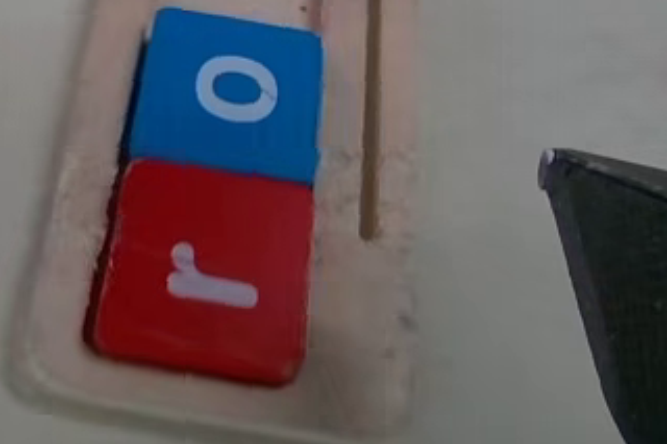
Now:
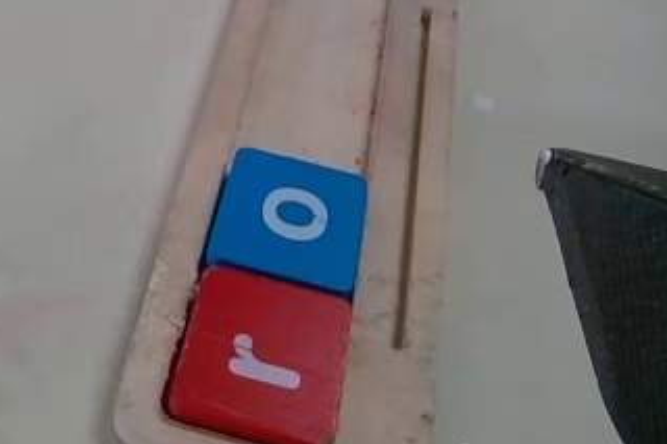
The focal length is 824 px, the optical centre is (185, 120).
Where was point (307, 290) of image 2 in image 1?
moved
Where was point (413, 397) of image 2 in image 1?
moved
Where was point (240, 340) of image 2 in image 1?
moved
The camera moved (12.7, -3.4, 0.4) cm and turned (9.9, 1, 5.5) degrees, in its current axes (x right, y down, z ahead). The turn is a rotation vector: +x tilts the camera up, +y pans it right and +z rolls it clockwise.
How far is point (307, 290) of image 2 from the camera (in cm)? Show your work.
In image 1: it moved, so can't triangulate
Depth ~ 16.5 cm
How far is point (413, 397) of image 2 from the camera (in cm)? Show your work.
In image 1: it moved, so can't triangulate
Depth ~ 15.8 cm
